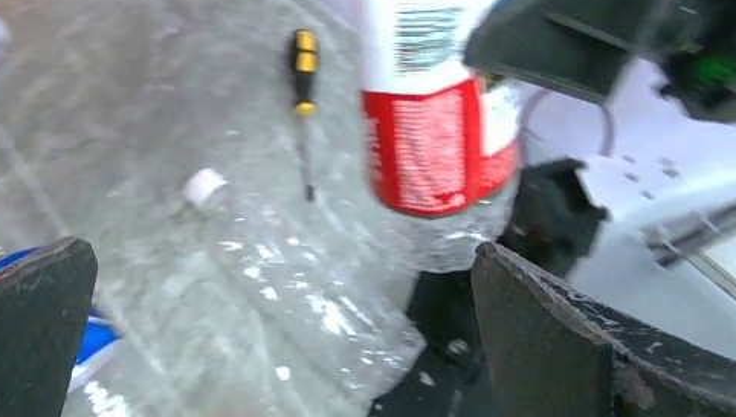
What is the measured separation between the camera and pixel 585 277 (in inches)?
29.99

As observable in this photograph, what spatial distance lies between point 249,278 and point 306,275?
52 millimetres

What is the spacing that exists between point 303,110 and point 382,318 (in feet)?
0.694

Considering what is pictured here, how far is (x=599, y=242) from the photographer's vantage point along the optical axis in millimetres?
541

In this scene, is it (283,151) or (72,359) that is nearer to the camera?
(72,359)

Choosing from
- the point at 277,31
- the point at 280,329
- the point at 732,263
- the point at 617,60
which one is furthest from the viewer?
the point at 732,263

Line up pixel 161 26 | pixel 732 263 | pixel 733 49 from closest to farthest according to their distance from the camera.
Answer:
pixel 733 49 < pixel 161 26 < pixel 732 263

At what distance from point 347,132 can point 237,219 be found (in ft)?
0.603

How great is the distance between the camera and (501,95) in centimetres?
24.1

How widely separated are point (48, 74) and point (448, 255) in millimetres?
389

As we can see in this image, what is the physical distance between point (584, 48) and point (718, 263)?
829 millimetres

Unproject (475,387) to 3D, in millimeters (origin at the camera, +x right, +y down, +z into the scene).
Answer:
(89, 150, 575)

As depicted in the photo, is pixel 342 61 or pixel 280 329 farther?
pixel 342 61

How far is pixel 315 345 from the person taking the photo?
50.8 centimetres

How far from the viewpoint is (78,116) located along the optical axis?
1.624ft

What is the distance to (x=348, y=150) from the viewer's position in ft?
2.143

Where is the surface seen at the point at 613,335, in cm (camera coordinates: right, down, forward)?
(3.4, 1.8, 9.6)

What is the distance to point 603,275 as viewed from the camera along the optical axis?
0.783 metres

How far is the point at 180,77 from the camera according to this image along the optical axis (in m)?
0.579

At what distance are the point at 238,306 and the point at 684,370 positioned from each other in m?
0.431

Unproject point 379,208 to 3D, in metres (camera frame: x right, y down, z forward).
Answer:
(0.009, 0.000, 0.632)

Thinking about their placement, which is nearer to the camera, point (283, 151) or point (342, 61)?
point (283, 151)

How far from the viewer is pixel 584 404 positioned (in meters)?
0.093
